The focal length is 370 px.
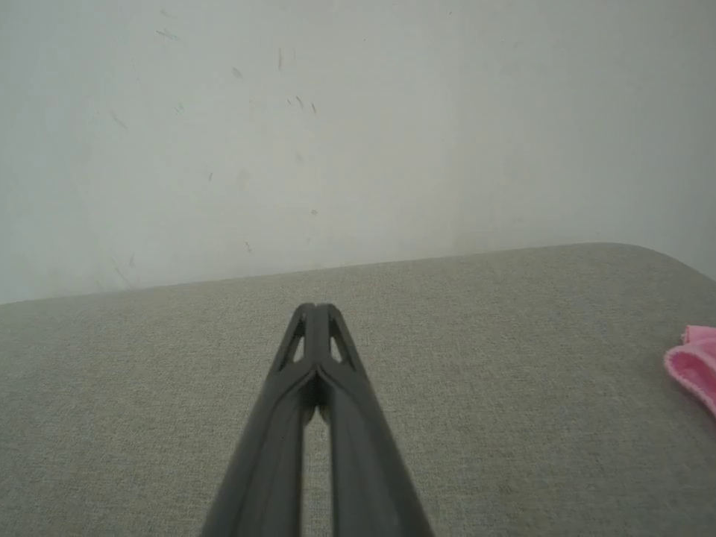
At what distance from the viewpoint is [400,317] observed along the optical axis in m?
0.348

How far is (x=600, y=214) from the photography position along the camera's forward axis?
0.588m

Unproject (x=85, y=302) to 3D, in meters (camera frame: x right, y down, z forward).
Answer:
(-0.384, 0.046, 0.474)

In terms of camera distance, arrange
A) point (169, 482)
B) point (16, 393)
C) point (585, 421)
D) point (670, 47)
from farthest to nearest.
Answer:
point (670, 47), point (16, 393), point (585, 421), point (169, 482)

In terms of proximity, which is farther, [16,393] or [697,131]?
[697,131]

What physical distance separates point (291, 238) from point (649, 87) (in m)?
0.533

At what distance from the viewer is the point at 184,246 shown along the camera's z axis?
62.8 centimetres

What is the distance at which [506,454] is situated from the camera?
0.707 ft

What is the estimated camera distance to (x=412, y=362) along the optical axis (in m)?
0.289

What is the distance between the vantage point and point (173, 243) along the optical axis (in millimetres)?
626

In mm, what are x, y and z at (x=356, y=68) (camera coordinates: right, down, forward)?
(-4, -265, 506)

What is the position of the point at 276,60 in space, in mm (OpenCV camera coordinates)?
(-111, -280, 501)

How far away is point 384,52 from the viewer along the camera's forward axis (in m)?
0.498

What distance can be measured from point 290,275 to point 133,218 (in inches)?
13.46

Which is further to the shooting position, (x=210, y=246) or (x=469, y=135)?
(x=210, y=246)

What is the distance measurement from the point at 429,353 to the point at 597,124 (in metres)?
0.441

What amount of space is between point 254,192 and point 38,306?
367 mm

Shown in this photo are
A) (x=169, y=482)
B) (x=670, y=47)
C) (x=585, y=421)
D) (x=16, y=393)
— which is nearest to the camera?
(x=169, y=482)

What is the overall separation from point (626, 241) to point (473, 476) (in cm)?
55.5

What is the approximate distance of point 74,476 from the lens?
0.698 feet

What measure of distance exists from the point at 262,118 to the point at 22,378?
0.434 m

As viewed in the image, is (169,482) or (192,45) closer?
(169,482)

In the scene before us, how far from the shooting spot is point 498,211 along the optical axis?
58.9 cm
